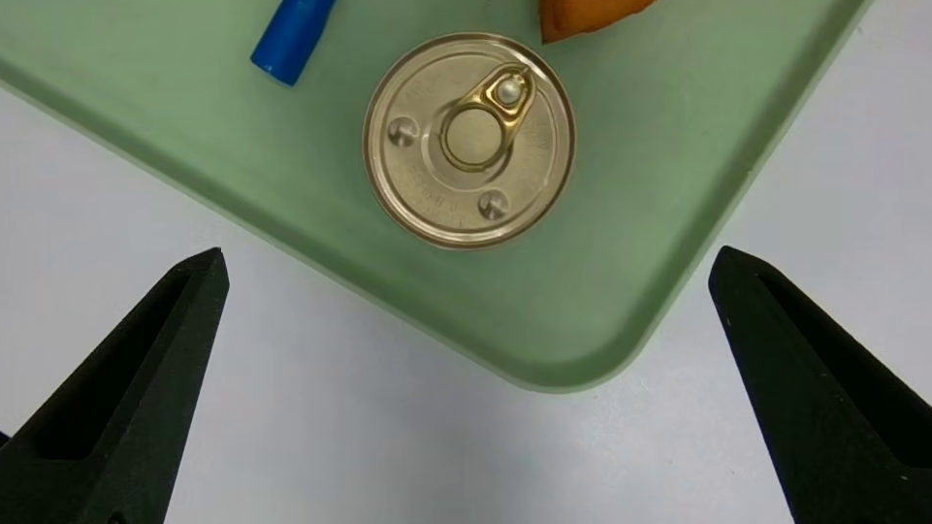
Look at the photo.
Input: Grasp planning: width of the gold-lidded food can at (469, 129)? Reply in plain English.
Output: Width-wise, the gold-lidded food can at (469, 129) comes in at 6.5 centimetres.
